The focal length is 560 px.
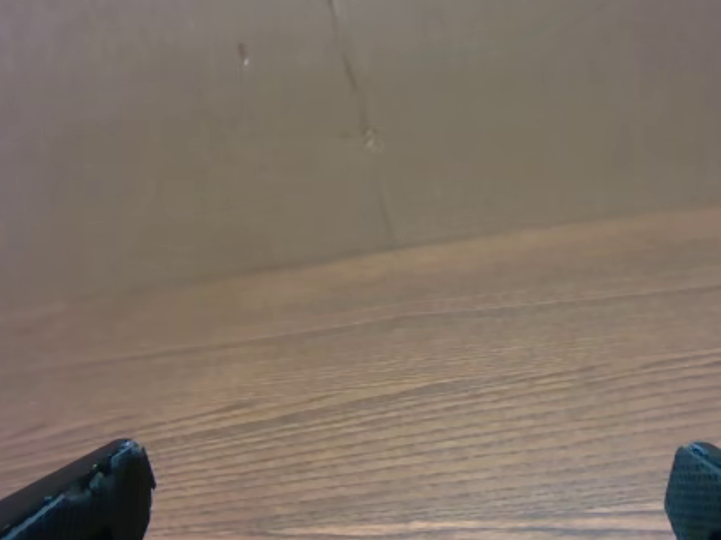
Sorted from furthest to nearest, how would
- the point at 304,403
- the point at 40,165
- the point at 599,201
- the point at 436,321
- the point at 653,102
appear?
the point at 40,165 > the point at 599,201 > the point at 653,102 > the point at 436,321 > the point at 304,403

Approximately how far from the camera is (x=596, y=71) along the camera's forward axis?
522 millimetres

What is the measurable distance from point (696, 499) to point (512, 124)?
521 mm

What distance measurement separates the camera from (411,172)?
1.969ft

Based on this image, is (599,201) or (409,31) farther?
(599,201)

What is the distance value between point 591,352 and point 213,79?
0.451 meters

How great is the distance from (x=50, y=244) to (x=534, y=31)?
612 mm

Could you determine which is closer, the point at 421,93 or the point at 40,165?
the point at 421,93

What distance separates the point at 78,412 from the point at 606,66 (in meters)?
0.579

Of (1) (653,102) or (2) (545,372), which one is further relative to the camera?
(1) (653,102)

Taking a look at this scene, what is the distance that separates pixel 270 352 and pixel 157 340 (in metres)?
0.146

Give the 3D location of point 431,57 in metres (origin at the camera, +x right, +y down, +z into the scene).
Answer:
(0.071, -0.209, 0.541)

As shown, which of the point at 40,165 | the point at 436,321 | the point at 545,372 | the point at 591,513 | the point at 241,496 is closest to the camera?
the point at 591,513

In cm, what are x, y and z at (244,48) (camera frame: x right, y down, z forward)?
(-11.4, -22.1, 56.5)

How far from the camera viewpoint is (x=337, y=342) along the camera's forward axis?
0.498 meters

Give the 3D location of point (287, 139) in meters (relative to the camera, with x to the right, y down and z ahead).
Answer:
(-0.077, -0.140, 0.604)

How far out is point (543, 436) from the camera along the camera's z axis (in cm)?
33.7

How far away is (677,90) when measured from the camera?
0.517 metres

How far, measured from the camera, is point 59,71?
0.605 metres

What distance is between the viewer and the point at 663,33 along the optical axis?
496 mm

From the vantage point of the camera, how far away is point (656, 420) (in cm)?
32.3

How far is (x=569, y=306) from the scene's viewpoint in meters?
0.457

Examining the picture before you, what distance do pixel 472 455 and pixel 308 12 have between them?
0.430 meters
